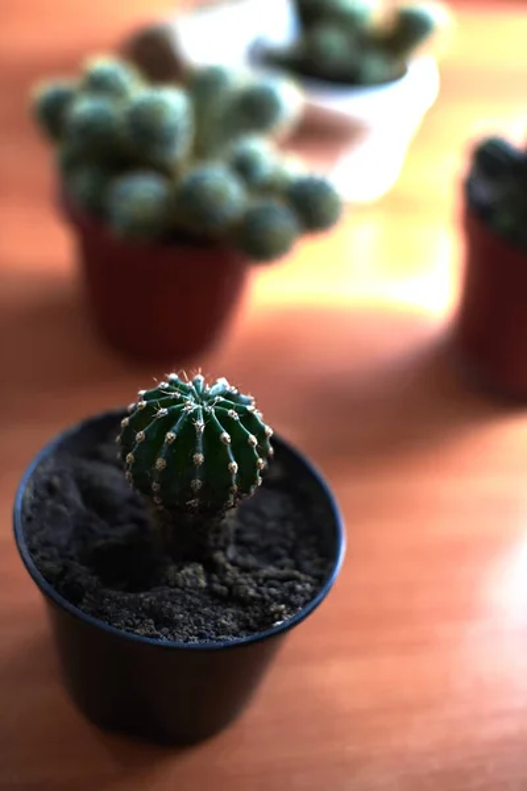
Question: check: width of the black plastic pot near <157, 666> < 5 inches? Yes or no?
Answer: Yes

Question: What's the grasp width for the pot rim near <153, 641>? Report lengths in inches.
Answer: 3.4 inches

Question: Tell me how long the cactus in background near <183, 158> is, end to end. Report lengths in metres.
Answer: 0.110 metres

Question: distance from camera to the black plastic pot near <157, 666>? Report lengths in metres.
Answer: 0.359 metres

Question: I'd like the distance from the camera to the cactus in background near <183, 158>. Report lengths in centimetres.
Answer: 48.4 centimetres

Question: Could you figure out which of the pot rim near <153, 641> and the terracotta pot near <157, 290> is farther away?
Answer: The terracotta pot

